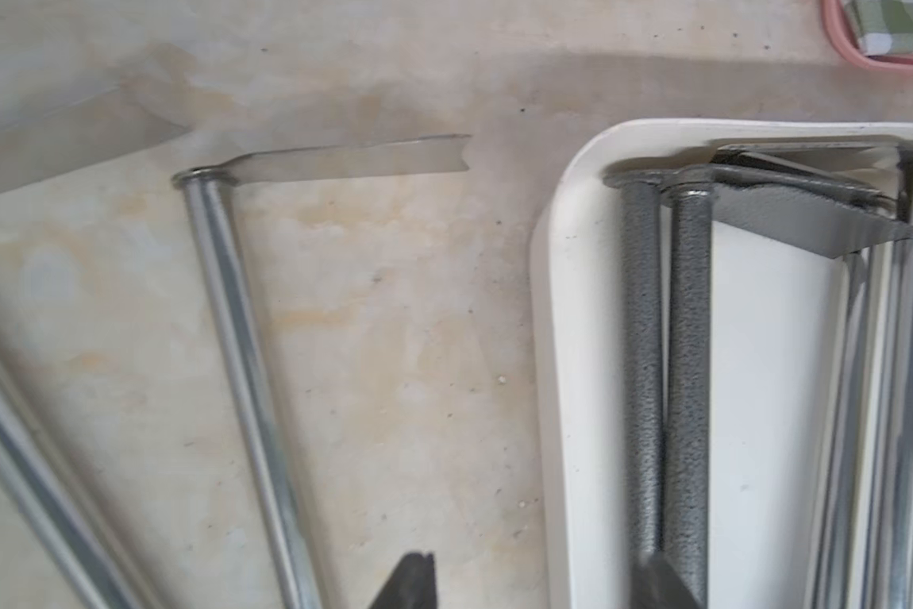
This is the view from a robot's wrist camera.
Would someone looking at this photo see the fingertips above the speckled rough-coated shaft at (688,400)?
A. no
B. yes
A. no
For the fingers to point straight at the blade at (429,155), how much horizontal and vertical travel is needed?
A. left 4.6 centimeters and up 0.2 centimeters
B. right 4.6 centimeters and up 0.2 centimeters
A. left 4.6 centimeters and up 0.2 centimeters
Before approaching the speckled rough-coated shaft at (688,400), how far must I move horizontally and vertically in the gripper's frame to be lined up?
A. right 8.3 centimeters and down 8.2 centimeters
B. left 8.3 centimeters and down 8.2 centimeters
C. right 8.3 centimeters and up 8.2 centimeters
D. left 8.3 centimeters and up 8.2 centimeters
A. right 8.3 centimeters and down 8.2 centimeters
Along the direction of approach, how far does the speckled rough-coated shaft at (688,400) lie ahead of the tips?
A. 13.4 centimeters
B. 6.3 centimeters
A. 13.4 centimeters
